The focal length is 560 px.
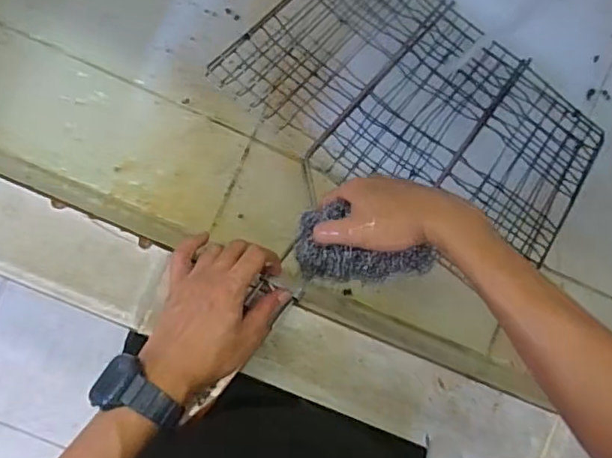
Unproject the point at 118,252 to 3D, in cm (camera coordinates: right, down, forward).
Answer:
(-17.2, 2.1, 52.0)

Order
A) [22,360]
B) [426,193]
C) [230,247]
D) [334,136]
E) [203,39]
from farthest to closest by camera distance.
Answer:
[22,360], [203,39], [334,136], [230,247], [426,193]

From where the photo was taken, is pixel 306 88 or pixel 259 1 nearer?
pixel 306 88

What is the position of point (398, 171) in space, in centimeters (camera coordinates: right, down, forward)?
(10.0, -6.2, 60.1)

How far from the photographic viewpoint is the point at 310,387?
533 mm

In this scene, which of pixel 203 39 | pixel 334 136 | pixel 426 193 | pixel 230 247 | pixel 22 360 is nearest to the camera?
pixel 426 193

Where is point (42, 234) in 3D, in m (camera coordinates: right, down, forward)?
(-0.237, 0.005, 0.513)

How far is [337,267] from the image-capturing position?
49.1 cm

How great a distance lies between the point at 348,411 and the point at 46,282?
1.001 feet

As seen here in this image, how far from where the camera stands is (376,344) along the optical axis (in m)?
0.529

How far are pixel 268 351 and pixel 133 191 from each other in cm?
30.5

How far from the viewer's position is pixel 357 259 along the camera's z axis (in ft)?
1.596

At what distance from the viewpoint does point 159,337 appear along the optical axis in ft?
1.495

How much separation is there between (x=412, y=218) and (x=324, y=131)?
187 millimetres

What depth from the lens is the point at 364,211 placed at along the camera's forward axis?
1.527 feet

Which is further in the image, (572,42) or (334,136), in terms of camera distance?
(572,42)

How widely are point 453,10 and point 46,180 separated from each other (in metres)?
0.555

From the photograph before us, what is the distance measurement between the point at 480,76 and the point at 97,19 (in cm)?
49.3

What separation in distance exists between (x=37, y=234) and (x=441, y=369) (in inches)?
15.41

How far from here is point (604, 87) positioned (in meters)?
0.740

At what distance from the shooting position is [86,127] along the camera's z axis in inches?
27.83

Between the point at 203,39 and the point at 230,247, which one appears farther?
the point at 203,39

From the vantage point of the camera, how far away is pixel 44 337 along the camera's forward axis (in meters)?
1.410
